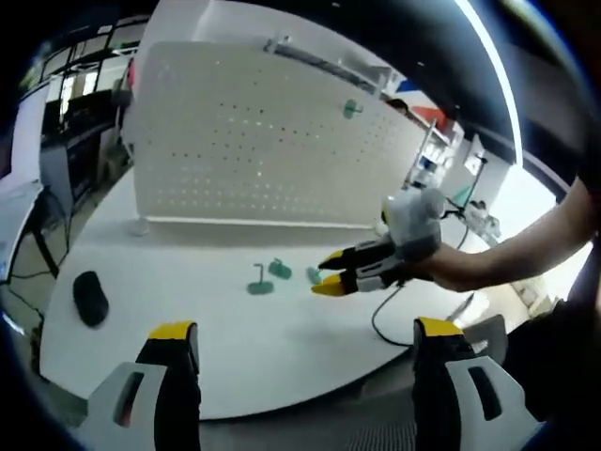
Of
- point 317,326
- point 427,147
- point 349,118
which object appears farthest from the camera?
point 427,147

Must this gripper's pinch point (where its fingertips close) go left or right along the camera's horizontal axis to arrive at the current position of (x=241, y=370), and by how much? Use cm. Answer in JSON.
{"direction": "left", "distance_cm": 7.5}

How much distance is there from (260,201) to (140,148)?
29.0 centimetres

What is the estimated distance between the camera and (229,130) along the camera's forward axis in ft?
1.04

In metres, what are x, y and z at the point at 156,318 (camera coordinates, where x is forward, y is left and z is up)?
(0.205, 0.208, -0.126)

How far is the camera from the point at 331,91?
333 millimetres

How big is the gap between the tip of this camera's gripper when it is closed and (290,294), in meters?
0.22

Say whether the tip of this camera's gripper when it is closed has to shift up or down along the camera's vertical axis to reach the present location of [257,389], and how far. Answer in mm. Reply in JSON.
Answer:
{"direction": "down", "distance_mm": 146}

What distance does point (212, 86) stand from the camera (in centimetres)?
25.3

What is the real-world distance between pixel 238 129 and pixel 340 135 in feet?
0.72

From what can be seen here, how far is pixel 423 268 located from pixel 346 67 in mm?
2650

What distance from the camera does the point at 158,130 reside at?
256mm

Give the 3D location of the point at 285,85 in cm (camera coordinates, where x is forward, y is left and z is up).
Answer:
(29.8, 3.4, 26.6)

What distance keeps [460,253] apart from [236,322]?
32.1cm

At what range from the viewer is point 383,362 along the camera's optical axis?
0.838 feet

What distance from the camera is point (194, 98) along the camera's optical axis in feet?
0.83

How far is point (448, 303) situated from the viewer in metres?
0.42

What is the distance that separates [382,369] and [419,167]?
4270mm

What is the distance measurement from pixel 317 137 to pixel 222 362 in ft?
1.42

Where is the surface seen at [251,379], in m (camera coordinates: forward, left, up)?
(0.193, 0.065, -0.187)

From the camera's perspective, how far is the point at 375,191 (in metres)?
0.55

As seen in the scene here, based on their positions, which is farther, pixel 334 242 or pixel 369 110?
pixel 334 242

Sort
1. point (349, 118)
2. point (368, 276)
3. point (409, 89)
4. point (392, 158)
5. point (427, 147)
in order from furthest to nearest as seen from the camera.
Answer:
point (427, 147), point (409, 89), point (392, 158), point (349, 118), point (368, 276)

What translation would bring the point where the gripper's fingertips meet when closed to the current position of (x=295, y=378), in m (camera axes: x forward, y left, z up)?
(0.086, 0.008, -0.145)

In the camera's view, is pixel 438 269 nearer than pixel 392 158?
Yes

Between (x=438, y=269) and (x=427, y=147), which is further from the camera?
(x=427, y=147)

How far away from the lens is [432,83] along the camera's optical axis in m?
2.29
